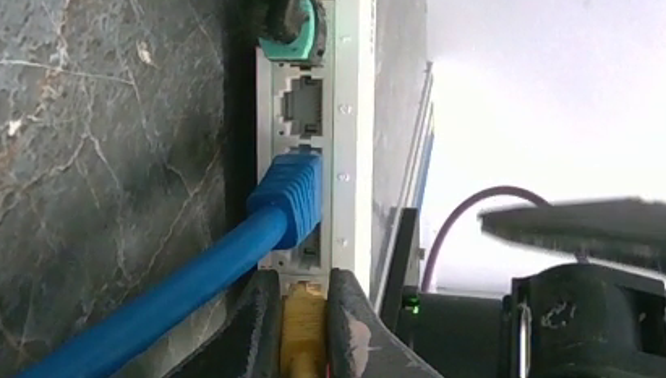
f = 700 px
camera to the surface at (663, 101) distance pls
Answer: The camera is 643 mm from the surface at (663, 101).
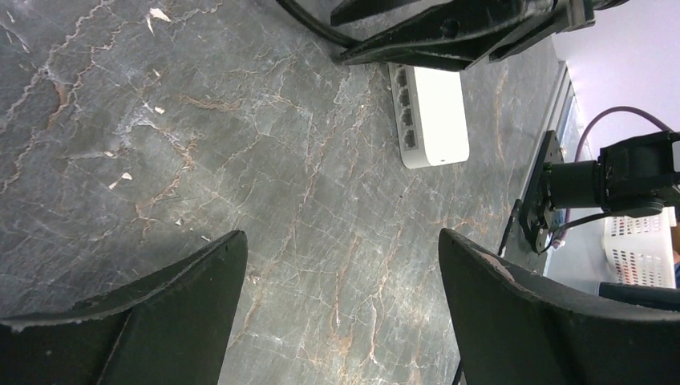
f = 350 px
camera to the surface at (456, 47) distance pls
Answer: The camera is 195 mm from the surface at (456, 47).
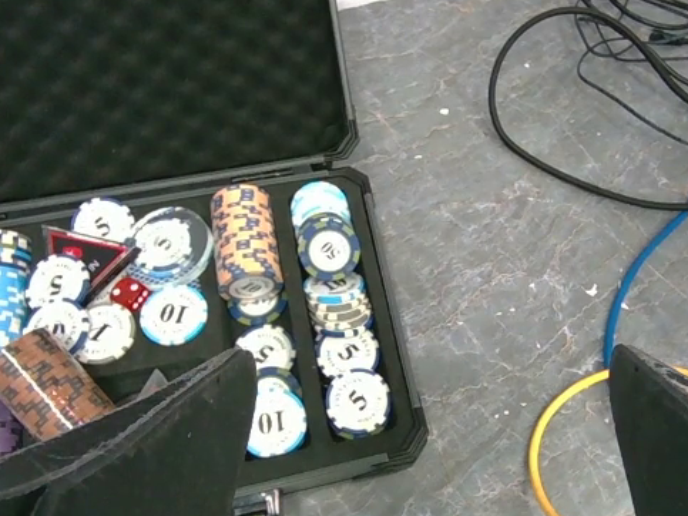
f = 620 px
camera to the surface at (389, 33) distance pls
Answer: The camera is 587 mm from the surface at (389, 33).
